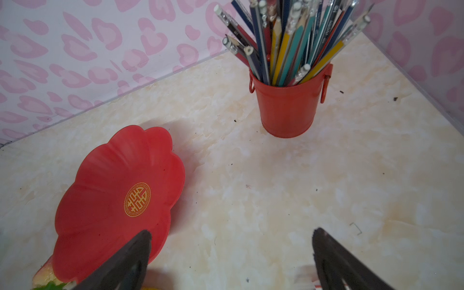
Q: Should a hand pushing the strawberry at (43, 275) toward the gripper rest on its left side, camera's view?
A: Yes.
Q: If the camera had to dodge the bowl at (105, 200), which way should it dodge, right or left?
A: Right.
Q: In the camera image, which side of the strawberry at (43, 275), right or left, is the one farther from the gripper?
A: Left.
